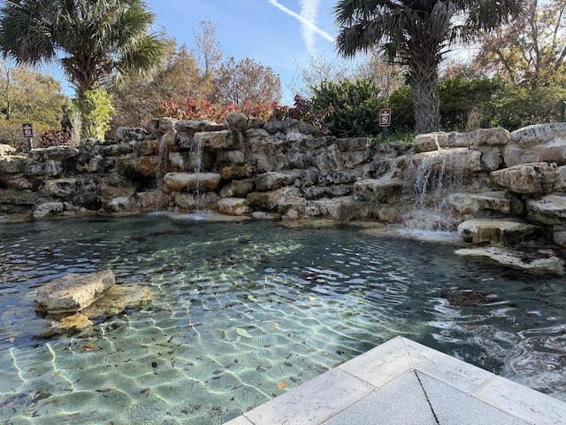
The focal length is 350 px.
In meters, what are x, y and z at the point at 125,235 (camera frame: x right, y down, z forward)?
(-3.34, 0.50, 7.50)

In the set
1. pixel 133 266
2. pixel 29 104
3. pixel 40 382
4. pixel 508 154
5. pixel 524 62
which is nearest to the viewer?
pixel 40 382

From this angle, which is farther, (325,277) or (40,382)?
(325,277)

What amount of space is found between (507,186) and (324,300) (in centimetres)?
487

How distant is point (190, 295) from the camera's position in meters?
4.25

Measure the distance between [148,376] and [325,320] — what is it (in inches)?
67.7

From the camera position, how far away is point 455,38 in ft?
36.6

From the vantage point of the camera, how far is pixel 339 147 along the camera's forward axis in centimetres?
1068

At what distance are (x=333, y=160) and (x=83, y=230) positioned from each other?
686 centimetres

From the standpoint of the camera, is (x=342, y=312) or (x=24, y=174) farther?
(x=24, y=174)

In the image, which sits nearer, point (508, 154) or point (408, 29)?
point (508, 154)

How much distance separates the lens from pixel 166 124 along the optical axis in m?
11.2

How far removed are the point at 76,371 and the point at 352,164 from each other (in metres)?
9.03

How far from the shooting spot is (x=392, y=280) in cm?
467

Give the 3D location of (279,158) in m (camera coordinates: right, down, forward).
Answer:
(-0.10, -1.65, 10.90)

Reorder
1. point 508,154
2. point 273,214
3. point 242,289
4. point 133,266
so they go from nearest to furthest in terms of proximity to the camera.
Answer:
point 242,289 < point 133,266 < point 508,154 < point 273,214

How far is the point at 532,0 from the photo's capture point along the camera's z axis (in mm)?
17609

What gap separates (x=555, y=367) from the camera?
2.70 metres

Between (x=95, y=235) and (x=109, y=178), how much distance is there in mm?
4374

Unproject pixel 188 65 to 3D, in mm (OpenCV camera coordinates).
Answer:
(-5979, -9347, 22469)

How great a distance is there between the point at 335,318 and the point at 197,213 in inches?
283

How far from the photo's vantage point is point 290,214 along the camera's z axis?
9.23m

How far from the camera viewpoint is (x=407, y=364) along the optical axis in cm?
227
